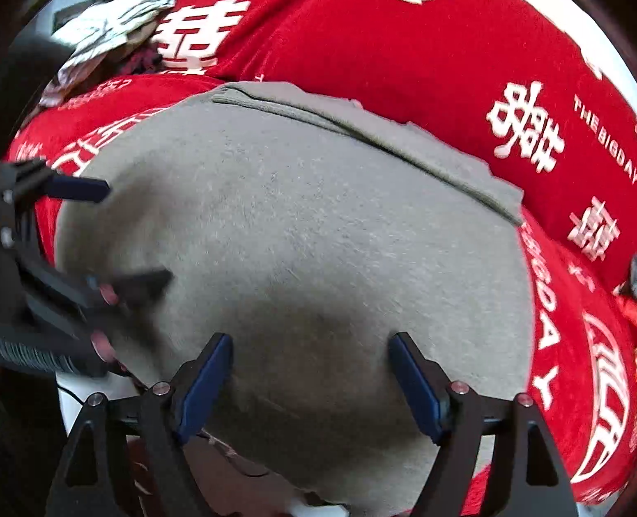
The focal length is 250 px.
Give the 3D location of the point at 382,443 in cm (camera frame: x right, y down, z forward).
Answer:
(2.8, 7.7, 8.3)

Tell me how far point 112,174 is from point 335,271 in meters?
0.187

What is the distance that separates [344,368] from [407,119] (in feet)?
1.586

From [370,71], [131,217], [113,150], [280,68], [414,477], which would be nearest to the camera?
[414,477]

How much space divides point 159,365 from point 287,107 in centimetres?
26.9

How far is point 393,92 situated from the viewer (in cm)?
39.3

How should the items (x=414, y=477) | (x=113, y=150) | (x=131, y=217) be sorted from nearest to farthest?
1. (x=414, y=477)
2. (x=131, y=217)
3. (x=113, y=150)

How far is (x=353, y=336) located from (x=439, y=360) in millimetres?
47

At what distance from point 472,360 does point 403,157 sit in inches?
7.53

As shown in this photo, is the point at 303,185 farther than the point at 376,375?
Yes

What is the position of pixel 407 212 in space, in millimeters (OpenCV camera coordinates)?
(62, -32, 168)

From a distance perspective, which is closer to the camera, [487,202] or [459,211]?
[459,211]

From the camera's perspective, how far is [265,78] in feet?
1.565

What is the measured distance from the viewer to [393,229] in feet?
0.504

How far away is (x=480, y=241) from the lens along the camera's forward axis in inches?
6.63

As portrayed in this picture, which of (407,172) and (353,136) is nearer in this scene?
(407,172)

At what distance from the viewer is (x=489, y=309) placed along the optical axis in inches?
5.13

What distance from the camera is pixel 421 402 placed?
0.072 metres

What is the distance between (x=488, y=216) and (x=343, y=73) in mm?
403

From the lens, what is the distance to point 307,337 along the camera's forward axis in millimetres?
106

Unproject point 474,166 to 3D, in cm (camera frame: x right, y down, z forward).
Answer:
(24.0, -14.4, 31.6)

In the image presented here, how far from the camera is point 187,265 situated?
11.5 cm

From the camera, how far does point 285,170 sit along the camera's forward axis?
17.3 cm
